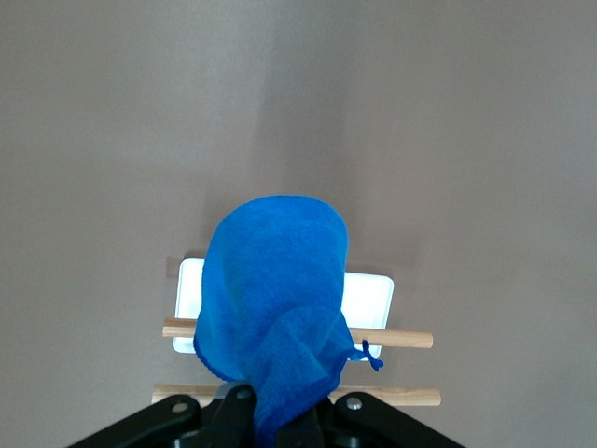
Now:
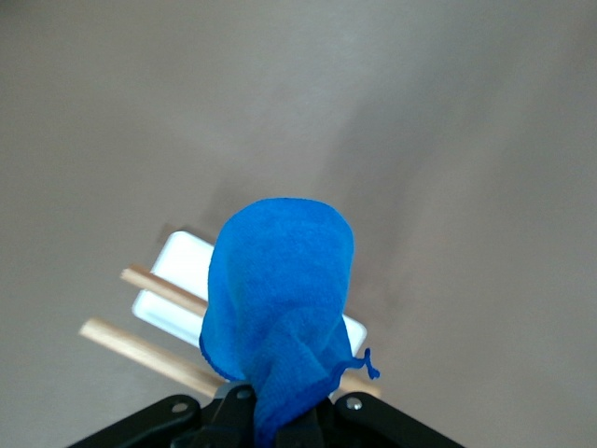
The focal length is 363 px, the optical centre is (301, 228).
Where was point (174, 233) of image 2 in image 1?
[182, 264]
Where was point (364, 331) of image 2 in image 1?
[390, 282]
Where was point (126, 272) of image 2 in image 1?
[163, 329]
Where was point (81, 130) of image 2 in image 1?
[39, 196]
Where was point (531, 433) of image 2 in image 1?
[556, 309]
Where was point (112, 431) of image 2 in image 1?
on the gripper
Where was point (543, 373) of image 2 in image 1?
[555, 256]
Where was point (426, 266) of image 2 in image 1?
[429, 202]
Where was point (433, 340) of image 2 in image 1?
[454, 265]
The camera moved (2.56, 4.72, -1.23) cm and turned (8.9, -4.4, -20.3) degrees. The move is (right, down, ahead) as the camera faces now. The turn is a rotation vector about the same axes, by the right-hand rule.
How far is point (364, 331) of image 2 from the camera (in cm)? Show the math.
In image 1: (390, 282)
Lens distortion: small
Without the rotation = (390, 282) rotated by (-8.9, 4.4, 20.3) degrees = (388, 377)
Shift in y = 377 - 331 = 46 px
Pixels from centre = 377 - 228 = 149 px
Depth = (focal length * move down - pixels from centre * move ahead) / shift = (363 * 4.72 - 149 * (-1.23)) / 46 = (1713.36 - (-183.27)) / 46 = 1896.63 / 46 = 41.2 cm
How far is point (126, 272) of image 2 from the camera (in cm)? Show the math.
In image 1: (163, 329)
Lens distortion: small
Without the rotation = (163, 329) rotated by (-8.9, 4.4, 20.3) degrees = (152, 336)
Shift in y = 336 - 272 = 64 px
Pixels from centre = 336 - 228 = 108 px
Depth = (focal length * move down - pixels from centre * move ahead) / shift = (363 * 4.72 - 108 * (-1.23)) / 64 = (1713.36 - (-132.84)) / 64 = 1846.2 / 64 = 28.8 cm
